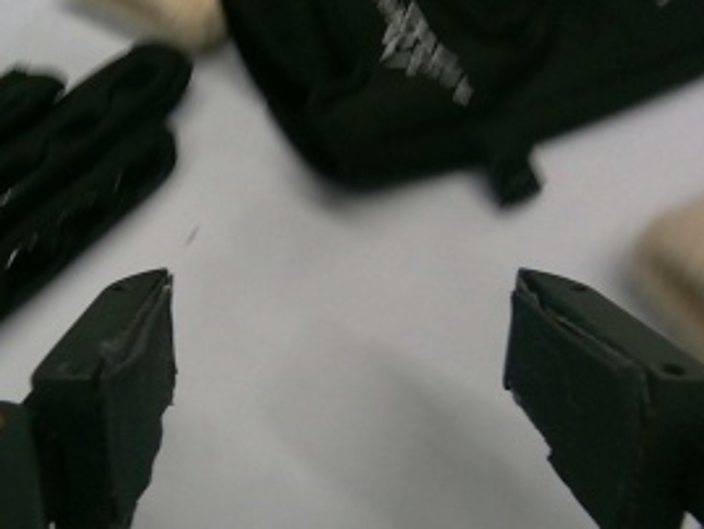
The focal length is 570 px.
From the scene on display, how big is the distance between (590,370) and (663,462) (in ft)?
0.043

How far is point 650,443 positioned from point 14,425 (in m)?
0.072

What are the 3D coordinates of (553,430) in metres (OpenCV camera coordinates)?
(0.029, 0.024, 0.085)

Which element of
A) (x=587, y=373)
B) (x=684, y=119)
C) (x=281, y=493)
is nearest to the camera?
(x=587, y=373)

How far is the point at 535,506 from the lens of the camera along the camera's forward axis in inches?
4.58

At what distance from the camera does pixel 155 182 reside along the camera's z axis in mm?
154

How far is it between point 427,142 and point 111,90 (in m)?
0.091

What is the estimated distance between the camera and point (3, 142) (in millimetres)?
149

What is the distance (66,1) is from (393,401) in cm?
19.2

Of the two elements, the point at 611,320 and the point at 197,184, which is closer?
the point at 611,320

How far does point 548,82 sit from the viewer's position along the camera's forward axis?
0.547ft

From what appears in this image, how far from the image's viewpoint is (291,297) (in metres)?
0.139

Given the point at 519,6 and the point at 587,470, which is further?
the point at 519,6

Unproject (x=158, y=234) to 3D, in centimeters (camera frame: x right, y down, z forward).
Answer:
(-5.2, -0.8, 14.9)

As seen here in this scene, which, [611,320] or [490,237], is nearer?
[611,320]

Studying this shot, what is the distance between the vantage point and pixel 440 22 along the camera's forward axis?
0.166 metres

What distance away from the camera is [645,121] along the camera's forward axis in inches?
6.76

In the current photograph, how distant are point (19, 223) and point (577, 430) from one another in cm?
13.3

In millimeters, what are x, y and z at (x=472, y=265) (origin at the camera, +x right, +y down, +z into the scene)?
(29, 0, 145)

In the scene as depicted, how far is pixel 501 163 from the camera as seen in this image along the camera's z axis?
0.497 feet

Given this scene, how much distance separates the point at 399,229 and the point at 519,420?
5.5 centimetres

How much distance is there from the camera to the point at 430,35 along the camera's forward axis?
0.162 meters

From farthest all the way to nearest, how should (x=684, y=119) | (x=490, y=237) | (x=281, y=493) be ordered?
(x=684, y=119) → (x=490, y=237) → (x=281, y=493)
